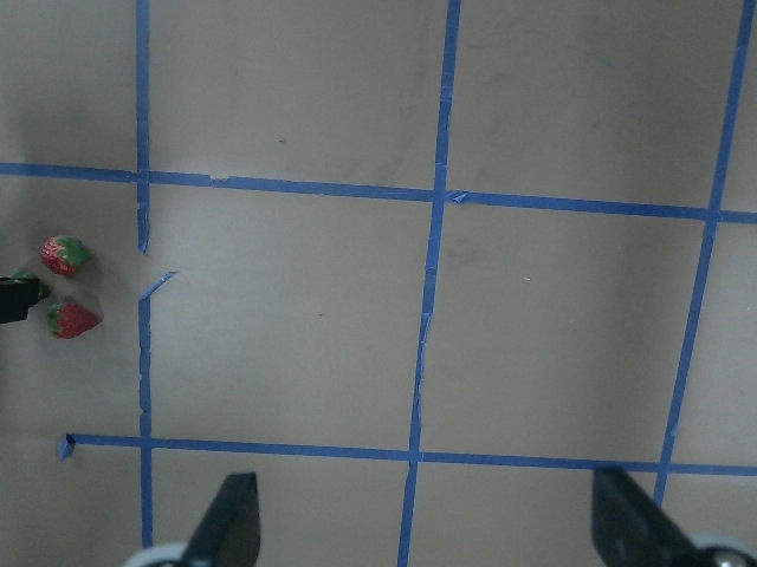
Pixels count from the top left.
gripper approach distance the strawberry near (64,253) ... 273 mm.
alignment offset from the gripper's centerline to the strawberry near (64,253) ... 262 mm left / 54 mm up.
